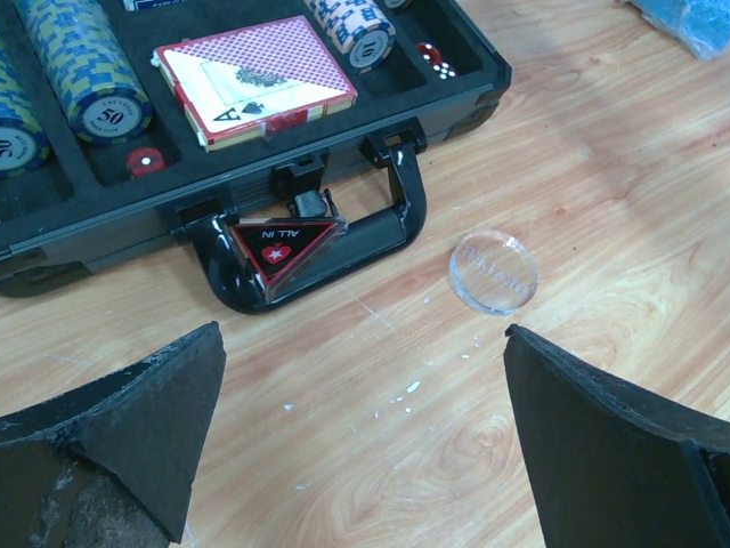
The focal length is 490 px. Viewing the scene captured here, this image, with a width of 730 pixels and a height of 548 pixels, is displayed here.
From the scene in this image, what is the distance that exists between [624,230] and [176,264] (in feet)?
1.021

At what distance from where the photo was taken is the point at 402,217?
294mm

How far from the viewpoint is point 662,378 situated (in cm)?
31.4

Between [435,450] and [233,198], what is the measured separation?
17.2 cm

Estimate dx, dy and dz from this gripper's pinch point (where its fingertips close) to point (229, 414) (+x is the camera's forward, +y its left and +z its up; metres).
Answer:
(0.101, 0.069, -0.053)

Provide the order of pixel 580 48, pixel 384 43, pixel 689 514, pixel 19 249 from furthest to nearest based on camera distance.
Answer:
1. pixel 580 48
2. pixel 384 43
3. pixel 19 249
4. pixel 689 514

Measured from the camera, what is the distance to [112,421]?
8.3 centimetres

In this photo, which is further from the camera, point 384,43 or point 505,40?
point 505,40

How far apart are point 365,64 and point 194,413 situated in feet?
0.865

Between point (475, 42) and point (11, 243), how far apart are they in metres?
0.297

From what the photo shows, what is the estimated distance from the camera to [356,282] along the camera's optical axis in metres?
0.297

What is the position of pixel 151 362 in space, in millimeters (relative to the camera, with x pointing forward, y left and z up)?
(109, 47, -20)

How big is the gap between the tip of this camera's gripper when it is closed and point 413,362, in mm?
140

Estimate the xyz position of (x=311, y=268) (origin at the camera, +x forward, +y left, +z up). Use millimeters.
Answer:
(269, 29, 3)

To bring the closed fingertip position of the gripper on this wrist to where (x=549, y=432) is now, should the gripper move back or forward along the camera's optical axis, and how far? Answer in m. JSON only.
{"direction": "back", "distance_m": 0.036}

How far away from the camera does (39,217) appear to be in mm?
219

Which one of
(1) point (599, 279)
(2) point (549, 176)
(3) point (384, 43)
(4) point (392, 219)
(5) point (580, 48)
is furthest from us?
(5) point (580, 48)

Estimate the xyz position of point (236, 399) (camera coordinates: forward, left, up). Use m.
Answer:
(0.254, 0.066, -0.064)

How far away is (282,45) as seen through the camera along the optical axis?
281mm

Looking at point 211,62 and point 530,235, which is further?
point 530,235

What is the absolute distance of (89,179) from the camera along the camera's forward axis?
0.232 m

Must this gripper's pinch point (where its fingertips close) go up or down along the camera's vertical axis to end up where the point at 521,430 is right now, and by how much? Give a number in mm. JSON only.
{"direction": "down", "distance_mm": 24}

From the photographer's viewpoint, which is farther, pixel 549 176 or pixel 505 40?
pixel 505 40

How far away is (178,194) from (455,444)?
0.636 feet

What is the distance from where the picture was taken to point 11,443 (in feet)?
0.208

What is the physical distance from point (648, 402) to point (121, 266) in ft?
0.855

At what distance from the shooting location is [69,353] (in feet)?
0.807
